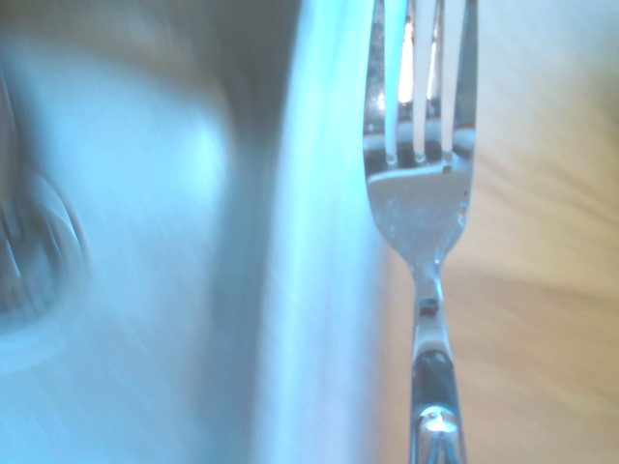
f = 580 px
depth from camera for the spot at x=478, y=200
Round it. ~9 in
Tell me how far into the scene the spot at x=490, y=284 sits, measured from the camera. Round it. ~9 in
How far into the scene is the spot at x=537, y=380, counting from the camera? Round it. ~9 in
For this image, determine the depth of the spot at x=510, y=192. Round it. ~9 in
What's the depth of the spot at x=463, y=362 in this frame? Round it. ~9 in
Estimate the camera's range to the spot at x=474, y=404. Round it. ~9 in
How much distance separates the camera from the spot at x=526, y=389? Round it. ~9 in
dist the spot at x=463, y=362 to the spot at x=510, y=192? Round it. ~3 in
